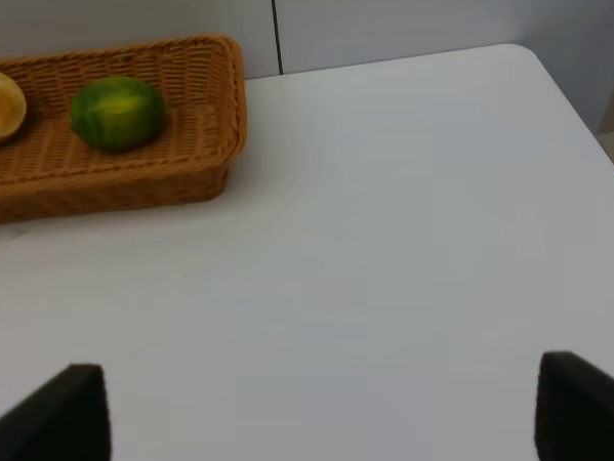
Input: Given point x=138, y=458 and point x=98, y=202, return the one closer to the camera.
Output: point x=138, y=458
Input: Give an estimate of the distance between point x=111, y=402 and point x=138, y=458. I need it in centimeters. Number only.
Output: 4.6
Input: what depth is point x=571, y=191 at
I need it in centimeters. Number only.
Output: 52.4
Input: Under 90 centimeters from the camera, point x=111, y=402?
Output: Yes.
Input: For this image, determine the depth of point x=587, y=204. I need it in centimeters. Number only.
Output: 51.3
